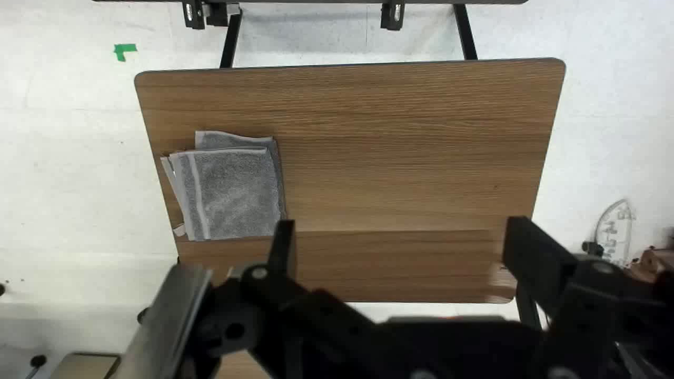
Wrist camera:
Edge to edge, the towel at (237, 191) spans 168 mm.
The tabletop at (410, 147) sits 592 mm from the camera.
